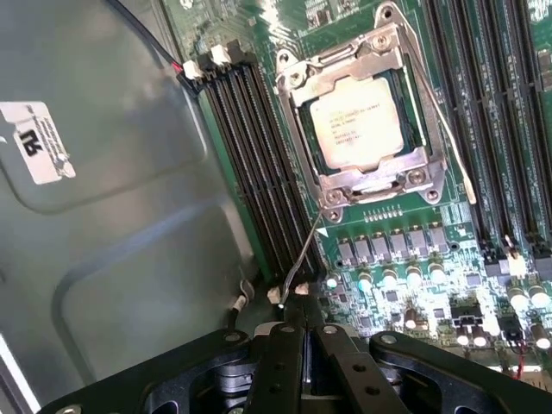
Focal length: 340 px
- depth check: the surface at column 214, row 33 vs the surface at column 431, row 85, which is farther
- The surface at column 214, row 33
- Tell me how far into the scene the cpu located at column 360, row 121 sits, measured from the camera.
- 177 mm
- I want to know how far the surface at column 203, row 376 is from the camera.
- 92 mm
